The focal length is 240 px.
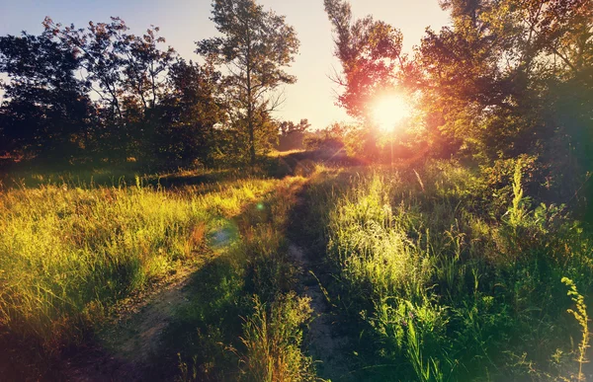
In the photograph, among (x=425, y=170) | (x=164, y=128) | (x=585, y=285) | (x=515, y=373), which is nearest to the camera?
(x=515, y=373)

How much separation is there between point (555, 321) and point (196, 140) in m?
19.6

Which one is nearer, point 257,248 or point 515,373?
point 515,373

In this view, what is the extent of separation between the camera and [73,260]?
153 inches

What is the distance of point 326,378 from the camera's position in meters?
2.58

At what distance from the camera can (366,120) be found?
71.1 ft

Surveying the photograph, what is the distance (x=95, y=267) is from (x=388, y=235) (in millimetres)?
5375

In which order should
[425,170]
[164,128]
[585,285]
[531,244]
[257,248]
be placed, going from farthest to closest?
[164,128] > [425,170] > [257,248] > [531,244] > [585,285]

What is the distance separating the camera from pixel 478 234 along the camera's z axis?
4.62 m

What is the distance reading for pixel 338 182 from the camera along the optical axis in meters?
10.8

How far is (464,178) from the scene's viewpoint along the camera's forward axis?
27.5 feet

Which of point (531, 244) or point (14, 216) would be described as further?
point (14, 216)

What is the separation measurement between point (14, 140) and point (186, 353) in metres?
27.9

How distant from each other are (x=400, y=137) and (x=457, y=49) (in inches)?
562

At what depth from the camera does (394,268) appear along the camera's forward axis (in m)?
3.70

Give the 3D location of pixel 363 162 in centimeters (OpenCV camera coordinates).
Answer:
(659, -283, 2353)

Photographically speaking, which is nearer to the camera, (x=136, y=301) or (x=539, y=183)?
(x=136, y=301)

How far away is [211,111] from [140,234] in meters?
15.7

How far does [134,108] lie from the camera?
23078mm

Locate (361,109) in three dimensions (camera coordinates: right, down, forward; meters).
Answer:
(5.74, -7.28, 21.14)

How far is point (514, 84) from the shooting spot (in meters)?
6.88

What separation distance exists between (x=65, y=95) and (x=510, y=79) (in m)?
30.5

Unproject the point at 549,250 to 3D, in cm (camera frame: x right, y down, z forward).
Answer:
(375, 88, 354)
